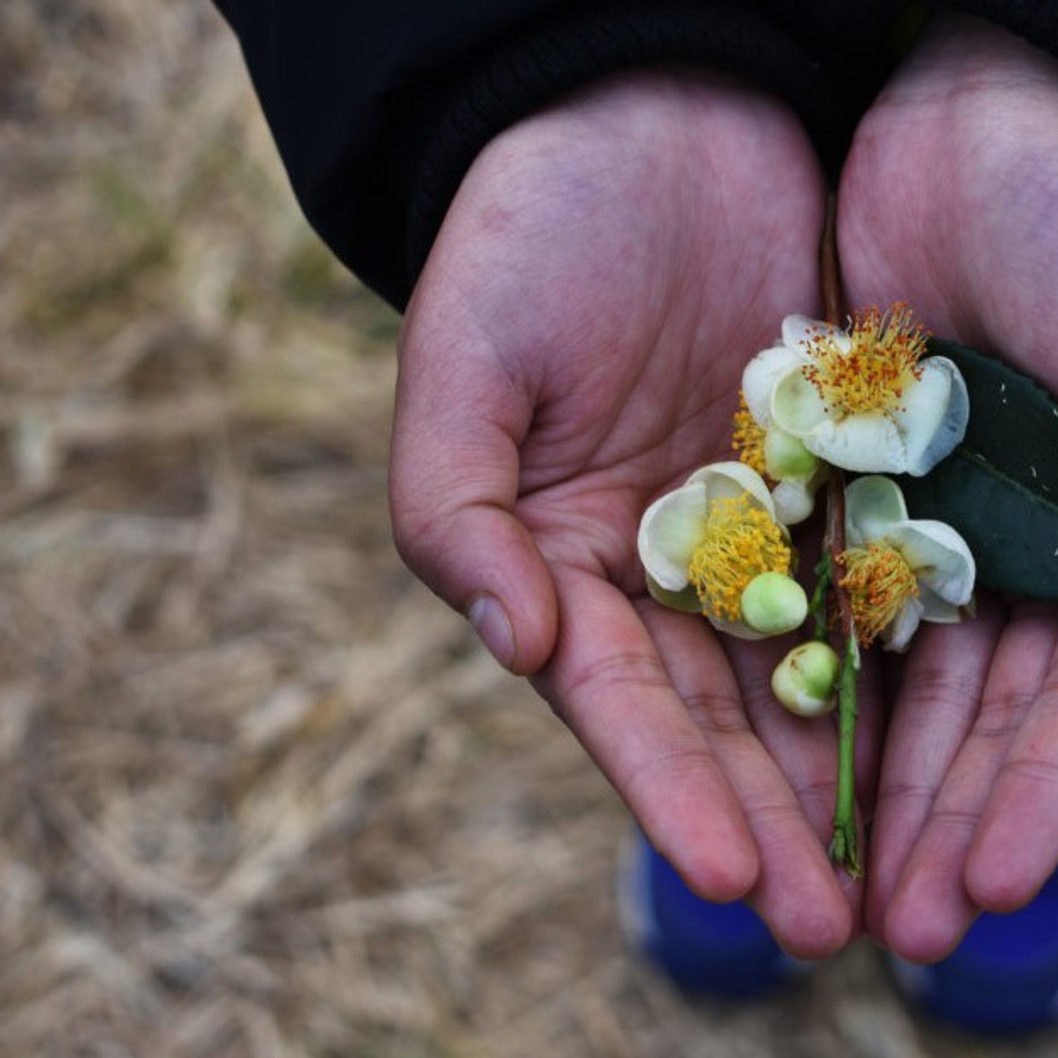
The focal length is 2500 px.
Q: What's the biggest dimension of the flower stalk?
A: The estimate for the length of the flower stalk is 0.120m.
